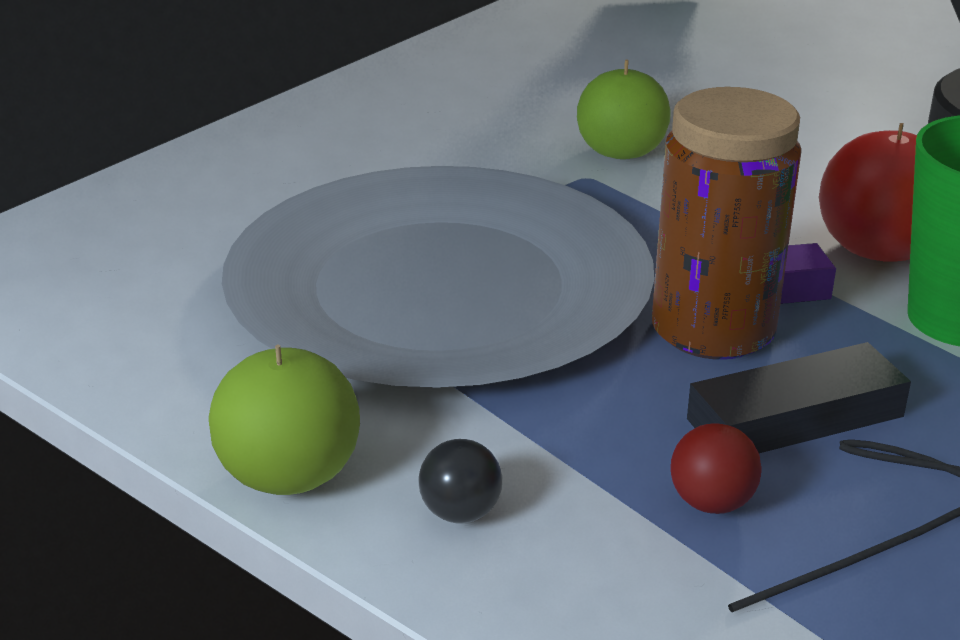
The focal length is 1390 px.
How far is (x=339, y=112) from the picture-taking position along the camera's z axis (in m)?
1.059

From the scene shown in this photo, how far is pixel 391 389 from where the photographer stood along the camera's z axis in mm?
756

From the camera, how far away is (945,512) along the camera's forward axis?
0.671 m

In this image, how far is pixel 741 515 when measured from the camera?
66.9 centimetres

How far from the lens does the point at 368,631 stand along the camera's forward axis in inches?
24.66

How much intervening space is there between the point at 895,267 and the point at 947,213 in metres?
0.120

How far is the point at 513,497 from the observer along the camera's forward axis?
0.681 m

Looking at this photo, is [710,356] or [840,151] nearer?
[710,356]

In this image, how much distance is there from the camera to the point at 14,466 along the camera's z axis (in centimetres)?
101.0

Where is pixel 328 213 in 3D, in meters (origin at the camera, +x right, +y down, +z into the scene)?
(-0.098, -0.069, 0.898)

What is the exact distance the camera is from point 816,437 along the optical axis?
71.8 centimetres

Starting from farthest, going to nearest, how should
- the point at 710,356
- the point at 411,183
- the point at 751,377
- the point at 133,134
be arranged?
1. the point at 133,134
2. the point at 411,183
3. the point at 710,356
4. the point at 751,377

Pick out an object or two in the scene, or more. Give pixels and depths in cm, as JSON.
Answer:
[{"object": "plate", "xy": [439, 275], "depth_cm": 84.9}, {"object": "jar", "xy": [725, 221], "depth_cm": 72.6}]

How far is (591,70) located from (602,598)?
0.602 metres

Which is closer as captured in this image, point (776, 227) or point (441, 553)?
point (441, 553)

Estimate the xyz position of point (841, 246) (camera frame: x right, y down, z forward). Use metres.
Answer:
(0.230, -0.047, 0.887)

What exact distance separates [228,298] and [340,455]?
17.8cm

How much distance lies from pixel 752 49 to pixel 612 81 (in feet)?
0.831
